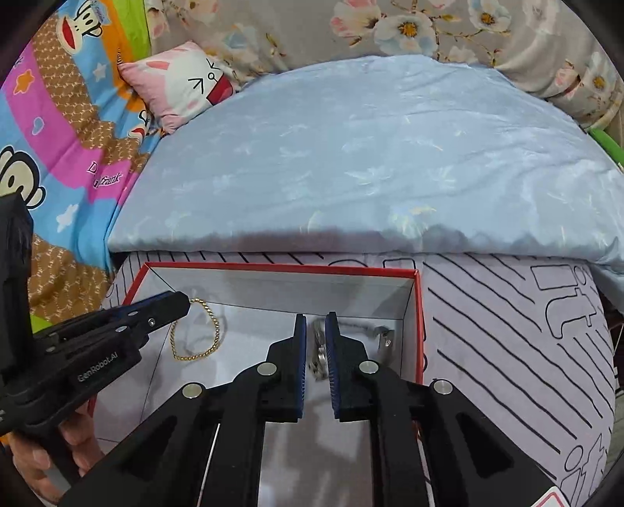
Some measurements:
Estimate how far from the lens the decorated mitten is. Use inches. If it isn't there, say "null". null
Find a pink cushion and give the pixel. If it isn't there, say "null". (x=183, y=85)
distance from camera to the spot at pixel (x=244, y=154) in inches? Somewhere near 12.9 inches.
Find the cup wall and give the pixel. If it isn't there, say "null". null
